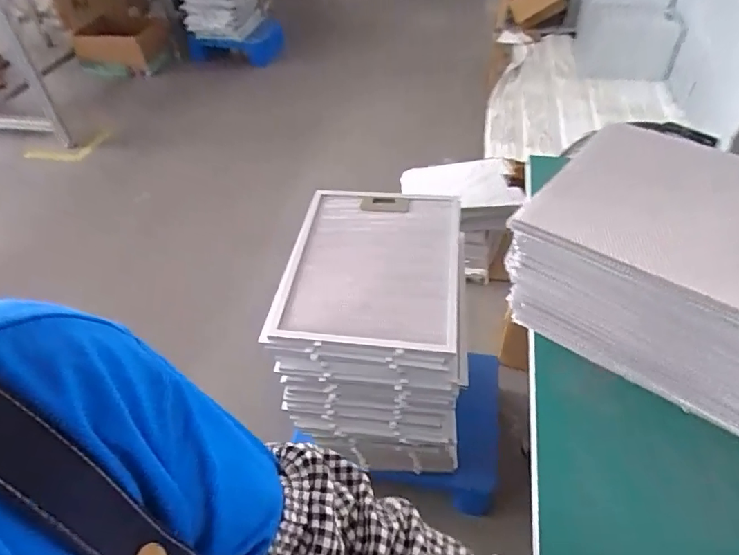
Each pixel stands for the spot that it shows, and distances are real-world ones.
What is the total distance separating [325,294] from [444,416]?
26.9 cm

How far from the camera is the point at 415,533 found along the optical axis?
375 mm

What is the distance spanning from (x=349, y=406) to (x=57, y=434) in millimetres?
639

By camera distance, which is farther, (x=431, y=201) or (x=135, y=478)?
(x=431, y=201)

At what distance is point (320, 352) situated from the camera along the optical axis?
71.9 cm

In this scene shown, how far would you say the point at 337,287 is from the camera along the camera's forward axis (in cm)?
81.2

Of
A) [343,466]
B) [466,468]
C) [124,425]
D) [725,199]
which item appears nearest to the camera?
[124,425]

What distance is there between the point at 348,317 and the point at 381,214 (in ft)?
0.863

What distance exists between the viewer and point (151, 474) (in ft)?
0.776

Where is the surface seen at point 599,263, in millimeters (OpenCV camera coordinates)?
(216, -13, 482)

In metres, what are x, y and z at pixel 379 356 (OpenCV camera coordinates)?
(0.014, 0.109, 0.706)

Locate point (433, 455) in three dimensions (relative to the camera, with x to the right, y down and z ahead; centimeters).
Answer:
(12.0, 33.4, 96.3)

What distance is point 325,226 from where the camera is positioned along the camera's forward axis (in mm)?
922

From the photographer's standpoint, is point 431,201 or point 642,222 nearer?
point 642,222

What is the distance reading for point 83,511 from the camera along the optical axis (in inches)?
8.42

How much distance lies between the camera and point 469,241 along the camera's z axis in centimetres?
172.3

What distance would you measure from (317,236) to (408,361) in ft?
1.032

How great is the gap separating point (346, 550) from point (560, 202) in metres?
0.394

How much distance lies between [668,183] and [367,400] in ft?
1.680

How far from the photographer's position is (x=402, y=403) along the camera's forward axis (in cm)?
79.1

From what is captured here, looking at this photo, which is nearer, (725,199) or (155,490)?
(155,490)

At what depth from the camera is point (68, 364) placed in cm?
21.4

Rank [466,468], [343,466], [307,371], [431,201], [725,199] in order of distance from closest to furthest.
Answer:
[343,466]
[725,199]
[307,371]
[431,201]
[466,468]
